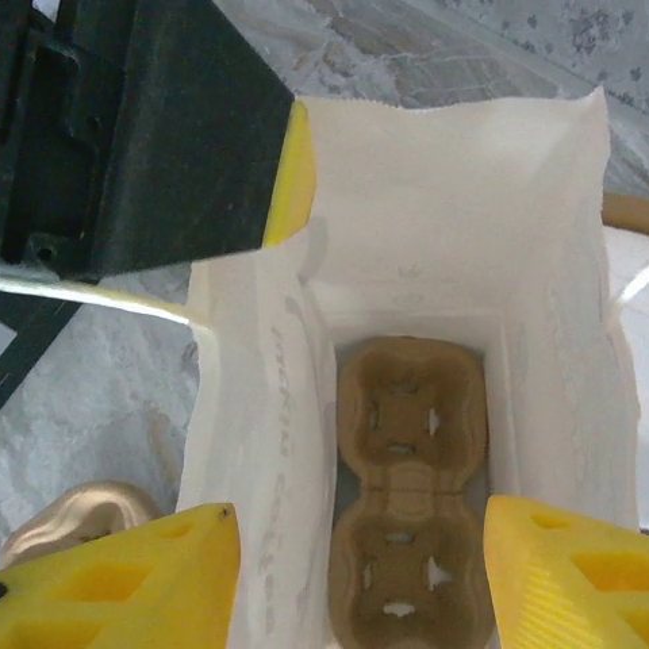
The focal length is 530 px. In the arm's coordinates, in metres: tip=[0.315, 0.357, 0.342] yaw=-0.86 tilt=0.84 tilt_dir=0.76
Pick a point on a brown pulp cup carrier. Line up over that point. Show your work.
Brown pulp cup carrier: pixel (410, 588)
Spot straight below the gripper: (383, 540)
Offset right in the image ≈ 0.018 m
Offset up in the image ≈ -0.031 m
Image right, in the arm's axes = (cos(yaw), sin(yaw)) = (cos(-0.86), sin(-0.86)) = (0.652, -0.758)
Image up, in the arm's axes = (-sin(yaw), cos(yaw)) = (0.758, 0.652)
Move = offset right · image right + offset up · image up = 0.018 · (0.652, -0.758) + (-0.031) · (0.758, 0.652) = (-0.012, -0.034) m
Goal = tip + move = (0.315, 0.357) + (-0.012, -0.034) = (0.303, 0.323) m
Length of the move = √((-0.012)² + (-0.034)²) = 0.036 m
Already lined up (within 0.02 m)? 0.036 ≥ 0.02, so no
